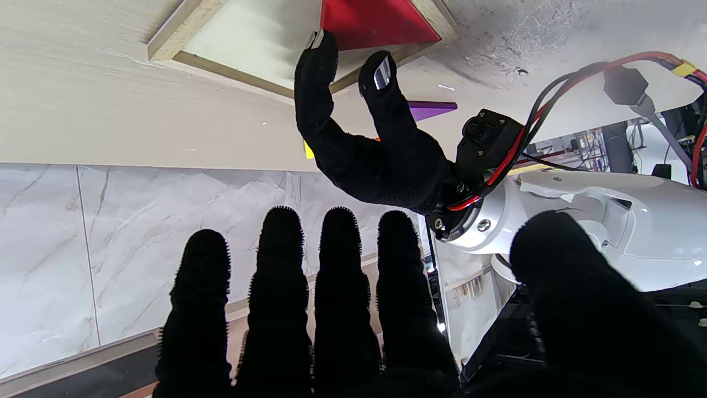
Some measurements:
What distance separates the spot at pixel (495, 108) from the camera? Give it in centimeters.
46.3 cm, roughly.
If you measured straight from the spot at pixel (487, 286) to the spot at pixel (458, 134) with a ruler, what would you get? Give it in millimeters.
It comes to 1896 mm.
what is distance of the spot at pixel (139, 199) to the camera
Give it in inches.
Depth: 20.2 in.
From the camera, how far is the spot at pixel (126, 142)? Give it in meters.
It's 0.362 m away.
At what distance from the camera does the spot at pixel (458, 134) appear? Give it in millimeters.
Estimated at 591 mm.
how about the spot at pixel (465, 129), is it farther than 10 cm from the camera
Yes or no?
yes
